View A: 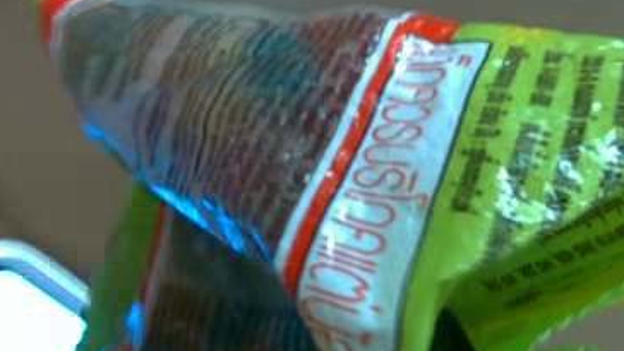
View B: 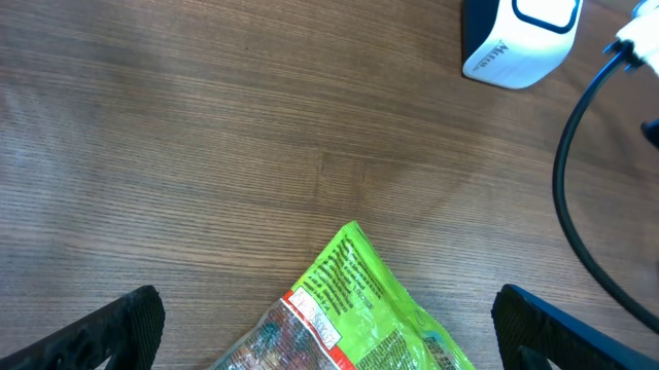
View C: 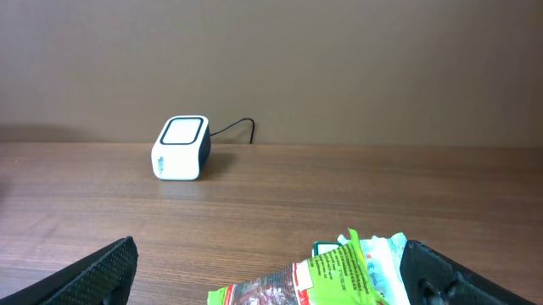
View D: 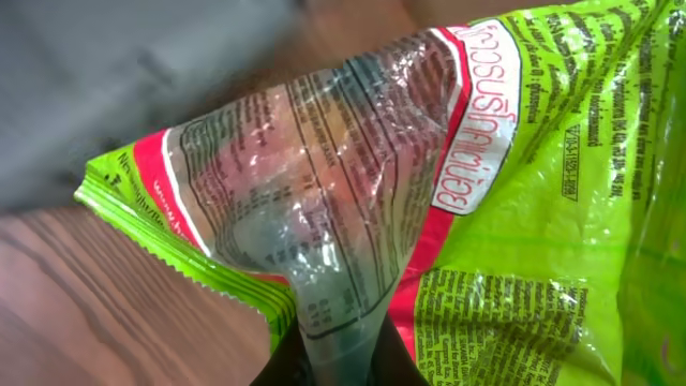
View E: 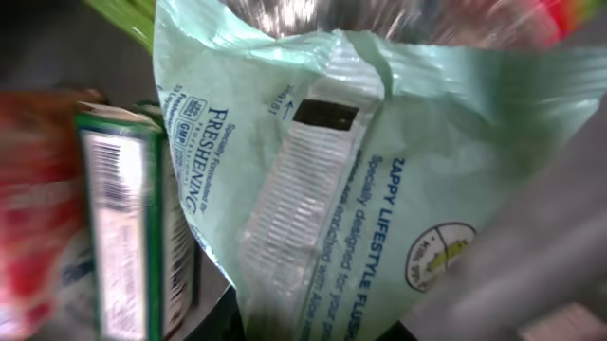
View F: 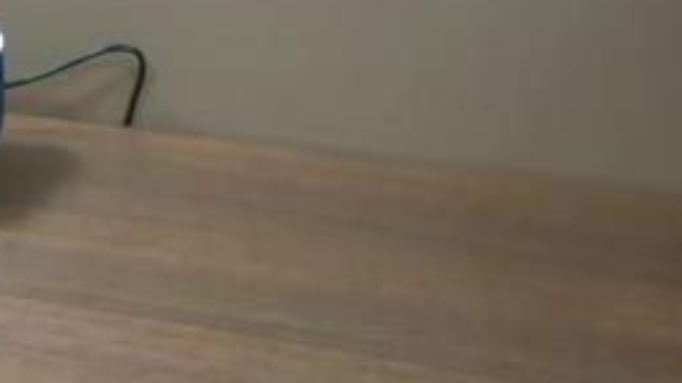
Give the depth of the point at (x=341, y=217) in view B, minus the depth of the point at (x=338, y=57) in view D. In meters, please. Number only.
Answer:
-0.263
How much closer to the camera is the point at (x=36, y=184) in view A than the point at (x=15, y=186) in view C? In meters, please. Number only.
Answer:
0.159
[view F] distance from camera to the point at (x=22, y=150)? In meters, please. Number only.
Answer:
0.568
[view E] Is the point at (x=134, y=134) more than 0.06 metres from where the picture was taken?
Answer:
Yes
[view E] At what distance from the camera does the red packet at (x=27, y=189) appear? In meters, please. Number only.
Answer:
0.089
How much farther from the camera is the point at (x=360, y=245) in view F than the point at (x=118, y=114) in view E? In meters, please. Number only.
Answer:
0.429
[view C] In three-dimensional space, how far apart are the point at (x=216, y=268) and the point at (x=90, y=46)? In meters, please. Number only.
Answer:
0.568
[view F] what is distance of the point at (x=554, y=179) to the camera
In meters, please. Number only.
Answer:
0.648
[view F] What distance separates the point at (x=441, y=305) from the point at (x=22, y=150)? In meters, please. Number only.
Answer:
0.302
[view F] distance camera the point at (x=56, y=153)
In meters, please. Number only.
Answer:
0.571
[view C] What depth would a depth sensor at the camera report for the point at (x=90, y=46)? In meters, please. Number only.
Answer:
0.599
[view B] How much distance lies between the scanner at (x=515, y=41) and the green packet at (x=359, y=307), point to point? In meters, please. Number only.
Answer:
0.262
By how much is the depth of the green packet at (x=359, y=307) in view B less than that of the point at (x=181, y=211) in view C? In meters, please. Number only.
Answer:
0.194
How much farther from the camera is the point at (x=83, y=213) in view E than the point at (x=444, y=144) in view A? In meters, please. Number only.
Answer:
0.026
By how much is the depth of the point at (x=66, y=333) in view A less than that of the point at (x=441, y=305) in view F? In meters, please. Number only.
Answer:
0.195
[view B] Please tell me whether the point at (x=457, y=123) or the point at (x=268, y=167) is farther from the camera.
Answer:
point at (x=457, y=123)
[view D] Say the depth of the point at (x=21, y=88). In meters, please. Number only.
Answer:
0.326
